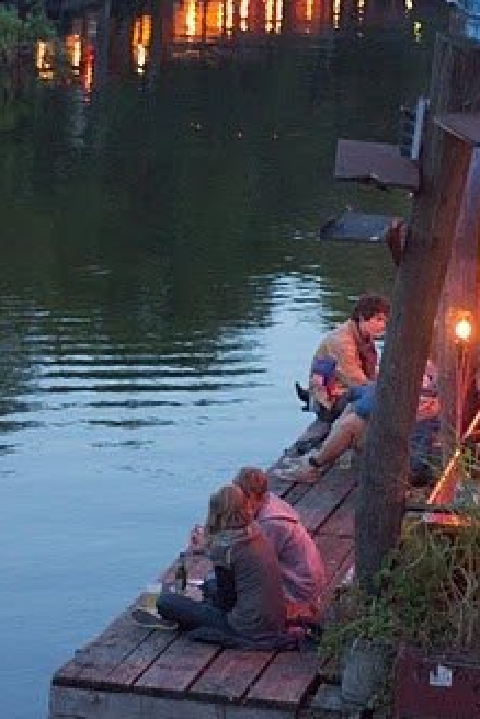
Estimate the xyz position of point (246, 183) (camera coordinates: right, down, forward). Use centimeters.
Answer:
(8, -212, 2933)

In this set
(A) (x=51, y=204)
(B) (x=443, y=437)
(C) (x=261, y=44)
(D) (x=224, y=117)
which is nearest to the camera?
(B) (x=443, y=437)

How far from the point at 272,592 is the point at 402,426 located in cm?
99

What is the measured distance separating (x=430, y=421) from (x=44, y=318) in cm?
796

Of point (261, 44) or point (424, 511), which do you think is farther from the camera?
point (261, 44)

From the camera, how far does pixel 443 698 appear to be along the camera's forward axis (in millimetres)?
10555

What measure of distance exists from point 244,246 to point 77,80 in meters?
12.1

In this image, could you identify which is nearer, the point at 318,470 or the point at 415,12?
the point at 318,470

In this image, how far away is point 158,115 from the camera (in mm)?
34221

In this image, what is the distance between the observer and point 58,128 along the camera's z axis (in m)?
32.3

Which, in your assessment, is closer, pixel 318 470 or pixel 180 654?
pixel 180 654

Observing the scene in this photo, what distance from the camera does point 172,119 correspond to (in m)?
34.0

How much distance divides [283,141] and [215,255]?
26.6 ft

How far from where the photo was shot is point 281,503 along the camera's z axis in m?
12.0

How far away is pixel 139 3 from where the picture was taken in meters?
48.1

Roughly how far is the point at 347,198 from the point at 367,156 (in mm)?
17621

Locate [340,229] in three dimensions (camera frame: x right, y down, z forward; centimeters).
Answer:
(45, -58, 1092)

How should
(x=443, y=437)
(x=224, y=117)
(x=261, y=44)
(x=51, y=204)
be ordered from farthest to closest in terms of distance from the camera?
1. (x=261, y=44)
2. (x=224, y=117)
3. (x=51, y=204)
4. (x=443, y=437)

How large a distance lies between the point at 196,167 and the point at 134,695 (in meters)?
19.9

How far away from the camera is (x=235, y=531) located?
11388 mm

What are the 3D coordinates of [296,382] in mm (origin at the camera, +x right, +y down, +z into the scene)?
(452, 182, 19415)

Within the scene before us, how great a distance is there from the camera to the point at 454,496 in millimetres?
11328

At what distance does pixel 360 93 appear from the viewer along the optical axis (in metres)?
38.0
